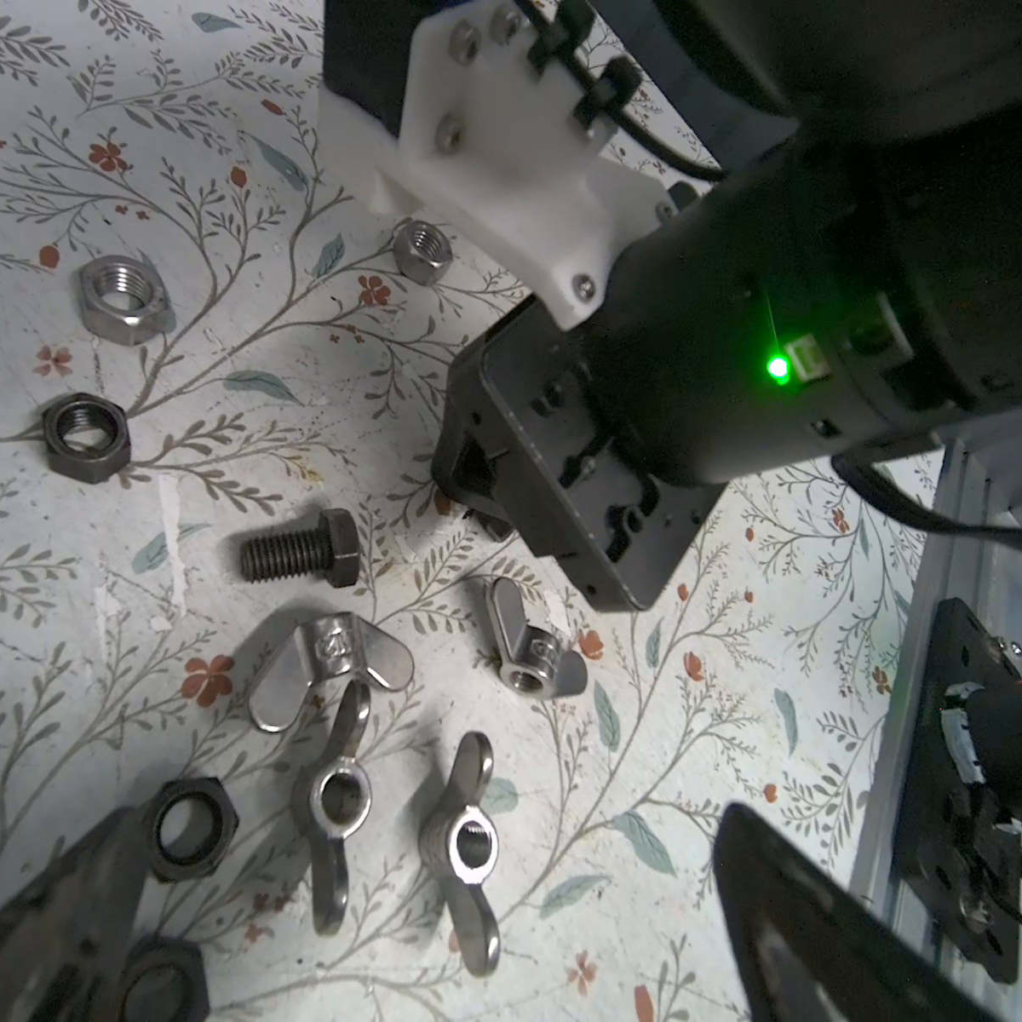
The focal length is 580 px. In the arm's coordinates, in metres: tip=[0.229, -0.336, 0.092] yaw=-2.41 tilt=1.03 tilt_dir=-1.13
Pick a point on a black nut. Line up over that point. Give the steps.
Black nut: at (198, 789)
Going straight down, the gripper lands at: (312, 845)
Offset right in the picture ≈ -0.029 m
Offset up in the picture ≈ 0.011 m
Picture right, in the arm's axes = (cos(yaw), sin(yaw)) = (cos(-2.41), sin(-2.41)) = (-0.744, -0.668)
Picture up, in the arm's axes = (-sin(yaw), cos(yaw)) = (0.668, -0.744)
Move = offset right × picture right + offset up × picture up = -0.029 × (-0.744, -0.668) + 0.011 × (0.668, -0.744) = (0.029, 0.011) m
Goal = tip + move = (0.229, -0.336) + (0.029, 0.011) = (0.258, -0.325) m
Length of the move = √(0.029² + 0.011²) = 0.031 m
Lined up before moving (within 0.02 m)? 0.031 ≥ 0.02, so no
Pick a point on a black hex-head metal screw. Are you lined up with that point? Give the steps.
Black hex-head metal screw: at (278, 555)
Going straight down, the gripper lands at: (312, 845)
Offset right in the picture ≈ -0.017 m
Offset up in the picture ≈ 0.071 m
Picture right, in the arm's axes = (cos(yaw), sin(yaw)) = (cos(-2.41), sin(-2.41)) = (-0.744, -0.668)
Picture up, in the arm's axes = (-sin(yaw), cos(yaw)) = (0.668, -0.744)
Move = offset right × picture right + offset up × picture up = -0.017 × (-0.744, -0.668) + 0.071 × (0.668, -0.744) = (0.060, -0.041) m
Goal = tip + move = (0.229, -0.336) + (0.060, -0.041) = (0.289, -0.377) m
Length of the move = √(0.060² + (-0.041)²) = 0.073 m
Lined up (within 0.02 m)? 0.073 ≥ 0.02, so no
